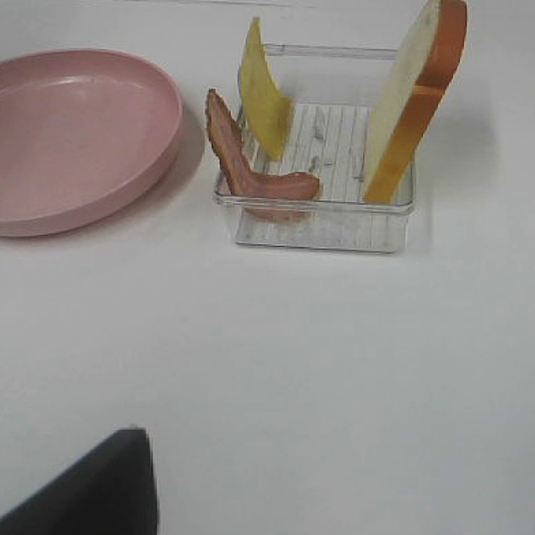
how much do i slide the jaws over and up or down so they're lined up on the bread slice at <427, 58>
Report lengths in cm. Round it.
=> 5 cm to the right, then 5 cm up.
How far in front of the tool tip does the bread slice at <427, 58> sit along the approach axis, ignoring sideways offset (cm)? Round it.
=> 34 cm.
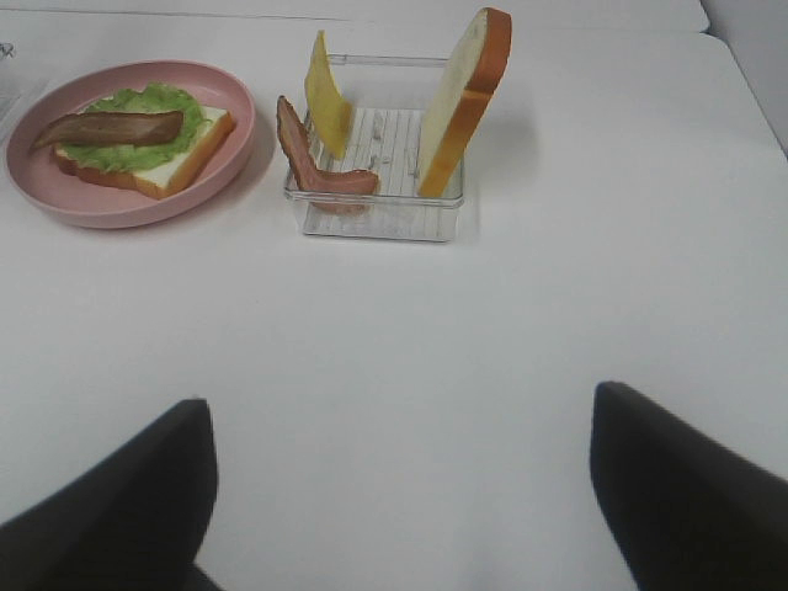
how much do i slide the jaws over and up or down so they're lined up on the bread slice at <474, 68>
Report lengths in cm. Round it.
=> 6 cm to the right, then 5 cm up.
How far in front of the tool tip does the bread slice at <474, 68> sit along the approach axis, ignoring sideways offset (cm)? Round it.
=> 34 cm.
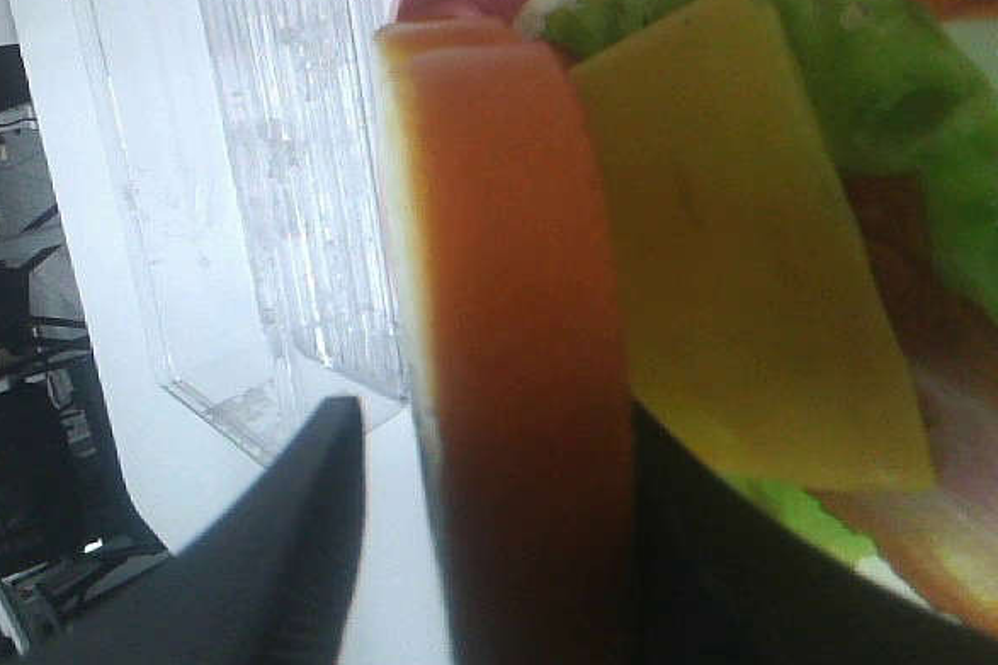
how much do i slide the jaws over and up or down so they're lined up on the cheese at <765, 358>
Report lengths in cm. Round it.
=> 5 cm to the right, then 0 cm up.
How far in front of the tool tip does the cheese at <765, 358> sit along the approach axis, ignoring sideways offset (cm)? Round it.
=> 2 cm.
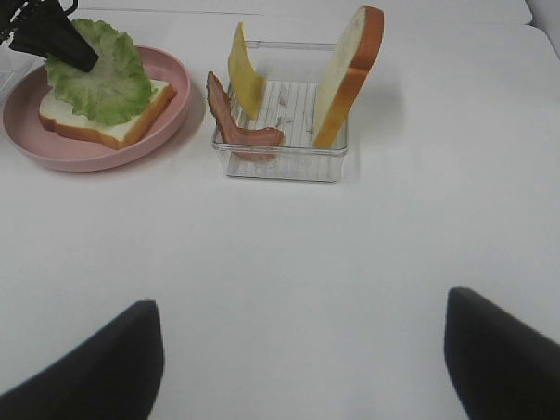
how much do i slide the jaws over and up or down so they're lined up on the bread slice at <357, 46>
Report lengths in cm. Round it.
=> 6 cm to the right, then 6 cm up.
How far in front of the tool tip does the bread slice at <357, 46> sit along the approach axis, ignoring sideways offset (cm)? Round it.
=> 35 cm.
